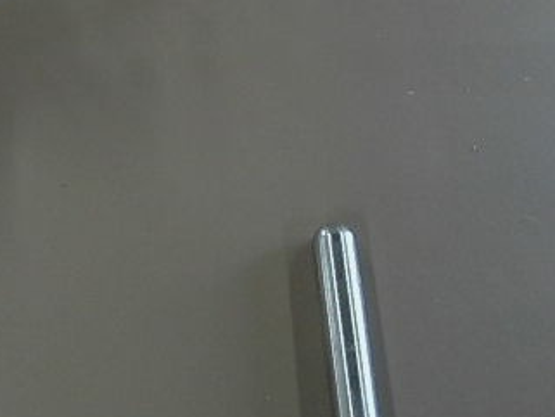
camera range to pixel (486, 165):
49 centimeters.
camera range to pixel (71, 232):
44 centimeters.
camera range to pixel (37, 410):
42 centimeters.
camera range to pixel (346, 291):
44 centimeters.
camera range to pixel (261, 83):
48 centimeters.
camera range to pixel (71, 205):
45 centimeters.
